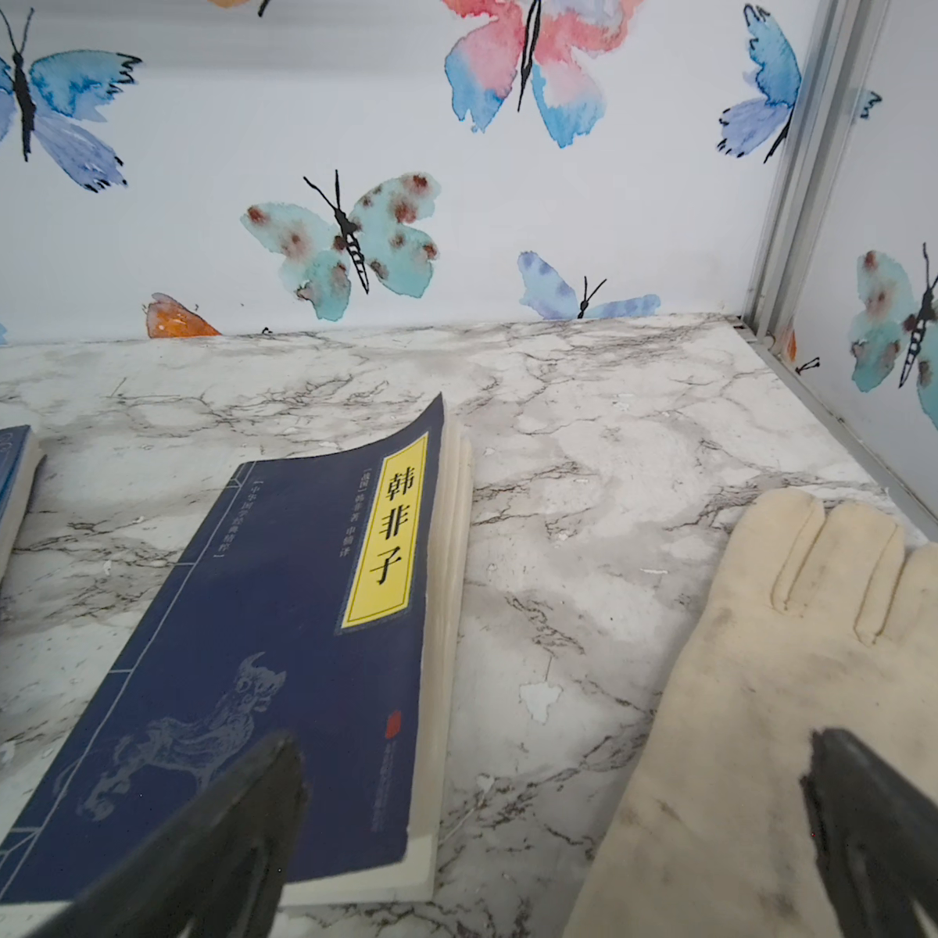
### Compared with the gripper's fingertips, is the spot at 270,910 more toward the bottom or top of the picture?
Bottom.

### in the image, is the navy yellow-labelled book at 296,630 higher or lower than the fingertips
Higher.

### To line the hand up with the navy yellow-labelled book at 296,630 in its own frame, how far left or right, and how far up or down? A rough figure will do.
10 centimetres left / 6 centimetres down.

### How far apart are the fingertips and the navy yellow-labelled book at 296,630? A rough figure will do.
15 centimetres.

